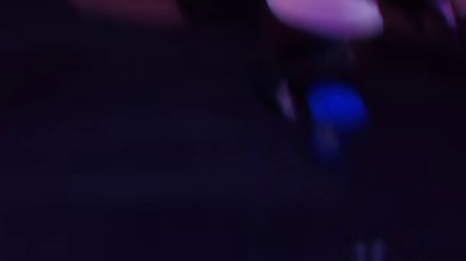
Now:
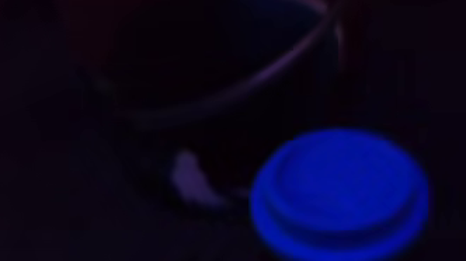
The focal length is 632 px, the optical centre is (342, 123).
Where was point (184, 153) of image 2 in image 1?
[288, 90]
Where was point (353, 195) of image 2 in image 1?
[342, 107]
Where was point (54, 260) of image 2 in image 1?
[231, 115]
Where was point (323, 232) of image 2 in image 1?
[330, 112]
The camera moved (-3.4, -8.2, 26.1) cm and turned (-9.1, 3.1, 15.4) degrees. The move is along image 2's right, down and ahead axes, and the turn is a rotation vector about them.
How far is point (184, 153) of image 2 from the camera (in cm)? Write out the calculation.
Match in image 1: (288, 90)
Lens distortion: small
With the camera's turn undone = (288, 90) rotated by (9.1, -3.1, -15.4) degrees = (232, 9)
Shift in y = 9 - 153 = -144 px
Pixels from centre = 9 - 123 = -114 px
Depth = (focal length * move down - pixels from centre * move ahead) / shift = (632 * (-8.2) - (-114) * 26.1) / (-144) = (-5182.4 - (-2975.4)) / (-144) = -2207 / (-144) = 15.3 cm
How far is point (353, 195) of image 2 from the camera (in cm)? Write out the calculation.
Match in image 1: (342, 107)
Lens distortion: small
With the camera's turn undone = (342, 107) rotated by (9.1, -3.1, -15.4) degrees = (290, 12)
Shift in y = 12 - 195 = -183 px
Pixels from centre = 12 - 123 = -111 px
Depth = (focal length * move down - pixels from centre * move ahead) / shift = (632 * (-8.2) - (-111) * 26.1) / (-183) = (-5182.4 - (-2897.1)) / (-183) = -2285.3 / (-183) = 12.5 cm
